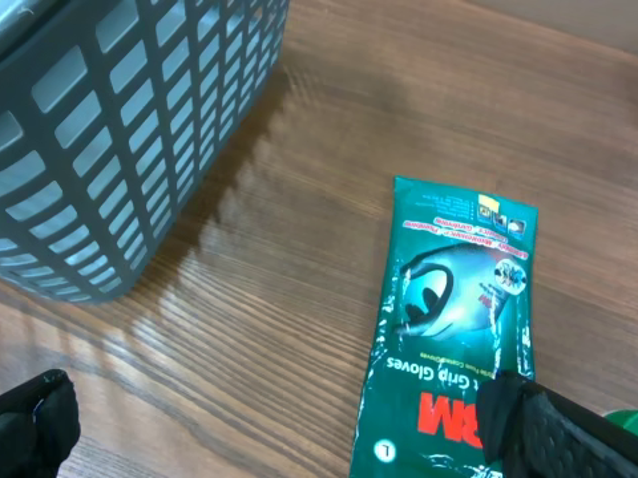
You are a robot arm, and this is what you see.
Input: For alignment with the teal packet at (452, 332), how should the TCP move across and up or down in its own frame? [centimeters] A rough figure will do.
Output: Right: 14 cm and down: 15 cm
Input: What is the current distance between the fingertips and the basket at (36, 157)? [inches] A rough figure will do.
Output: 5 in
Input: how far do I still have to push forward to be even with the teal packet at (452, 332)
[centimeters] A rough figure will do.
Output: 21 cm
